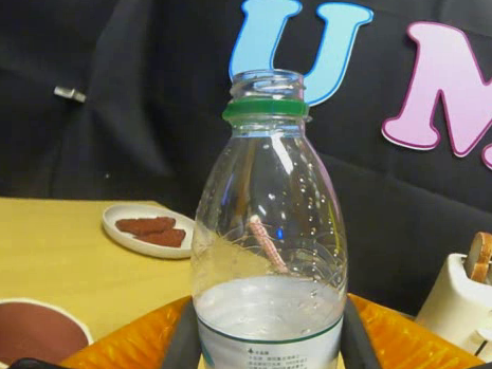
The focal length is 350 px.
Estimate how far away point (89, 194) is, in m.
1.021
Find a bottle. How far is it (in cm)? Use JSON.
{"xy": [270, 273], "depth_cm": 10.6}
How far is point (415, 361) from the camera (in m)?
0.085
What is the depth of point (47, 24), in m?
0.864
